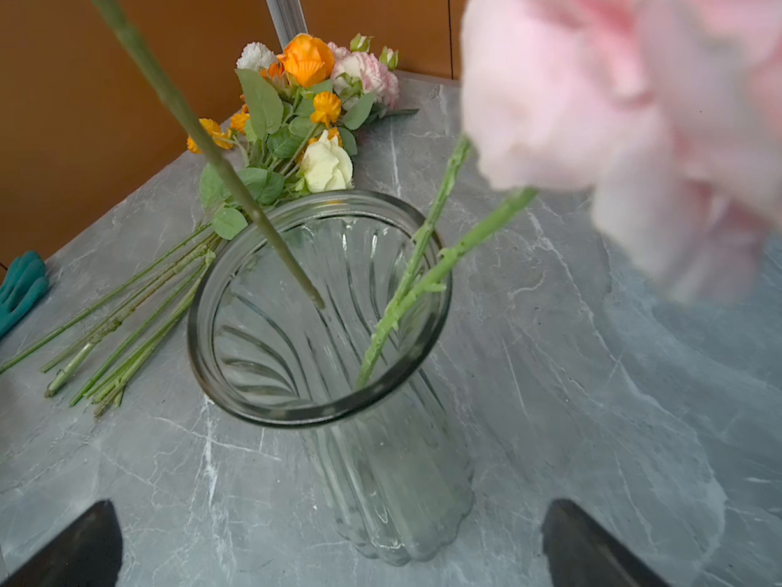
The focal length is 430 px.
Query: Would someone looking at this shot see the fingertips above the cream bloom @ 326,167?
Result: no
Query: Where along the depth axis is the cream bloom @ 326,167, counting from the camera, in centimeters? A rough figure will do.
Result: 49
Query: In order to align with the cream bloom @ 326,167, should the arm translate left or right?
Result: left
